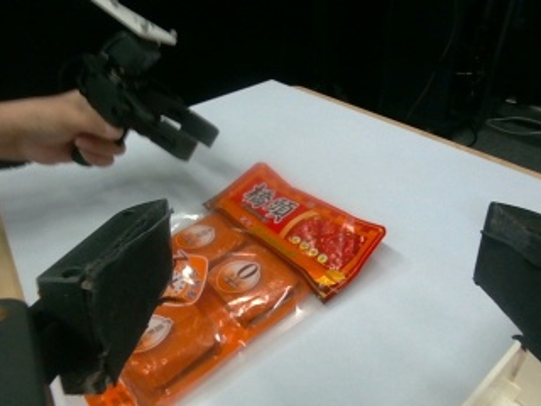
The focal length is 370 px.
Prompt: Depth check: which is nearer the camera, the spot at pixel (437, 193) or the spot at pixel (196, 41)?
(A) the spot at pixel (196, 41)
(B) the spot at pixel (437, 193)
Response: B

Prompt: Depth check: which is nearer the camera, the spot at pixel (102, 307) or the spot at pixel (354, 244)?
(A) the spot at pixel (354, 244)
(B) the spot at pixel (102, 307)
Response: B

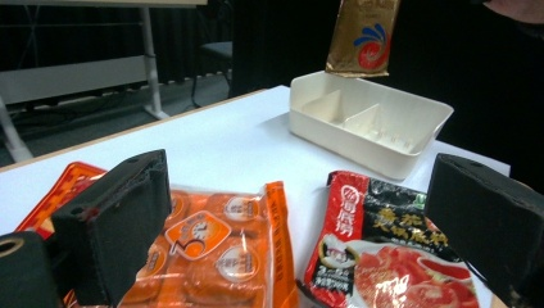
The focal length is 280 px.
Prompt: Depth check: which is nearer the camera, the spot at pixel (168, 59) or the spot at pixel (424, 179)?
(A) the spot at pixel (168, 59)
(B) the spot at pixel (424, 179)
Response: B

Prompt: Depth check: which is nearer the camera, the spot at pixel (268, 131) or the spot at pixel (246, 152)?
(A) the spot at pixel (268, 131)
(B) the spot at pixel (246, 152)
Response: B

